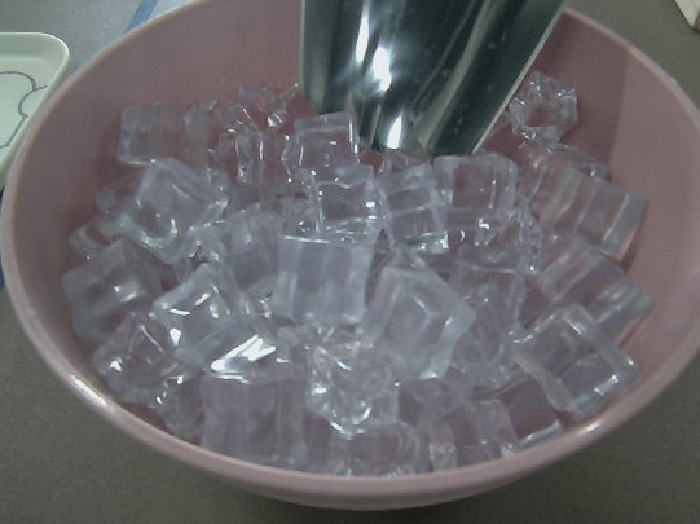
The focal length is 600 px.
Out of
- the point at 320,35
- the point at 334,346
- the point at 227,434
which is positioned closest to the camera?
the point at 227,434

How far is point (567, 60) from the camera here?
22.2 cm

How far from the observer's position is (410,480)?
0.377 feet

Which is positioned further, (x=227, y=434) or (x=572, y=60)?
(x=572, y=60)

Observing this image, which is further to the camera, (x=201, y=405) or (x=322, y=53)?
(x=322, y=53)

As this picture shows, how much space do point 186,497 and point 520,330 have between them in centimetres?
12.9

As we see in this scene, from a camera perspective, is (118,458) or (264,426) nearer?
(264,426)

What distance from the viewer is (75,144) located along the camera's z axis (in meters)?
0.198

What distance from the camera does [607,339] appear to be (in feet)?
0.562

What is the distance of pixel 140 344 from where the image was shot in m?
0.167

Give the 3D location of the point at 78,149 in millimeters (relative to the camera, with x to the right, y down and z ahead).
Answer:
(-89, -37, 200)

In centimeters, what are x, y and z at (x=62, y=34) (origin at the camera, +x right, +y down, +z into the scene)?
(-18.6, -14.7, 39.7)

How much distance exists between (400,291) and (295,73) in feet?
0.410

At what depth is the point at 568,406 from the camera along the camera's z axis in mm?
161

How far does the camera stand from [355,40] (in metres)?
0.216

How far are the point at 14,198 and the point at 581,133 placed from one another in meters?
0.188

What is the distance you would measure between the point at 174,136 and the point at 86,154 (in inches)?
1.23

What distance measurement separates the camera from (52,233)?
0.592ft

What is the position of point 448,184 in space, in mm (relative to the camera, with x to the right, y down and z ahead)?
(35, -27, 214)

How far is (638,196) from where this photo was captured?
0.198 m

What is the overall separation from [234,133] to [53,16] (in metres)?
0.263

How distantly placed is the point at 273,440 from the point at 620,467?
13.3 centimetres

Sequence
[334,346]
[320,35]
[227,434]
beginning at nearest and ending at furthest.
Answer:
[227,434]
[334,346]
[320,35]
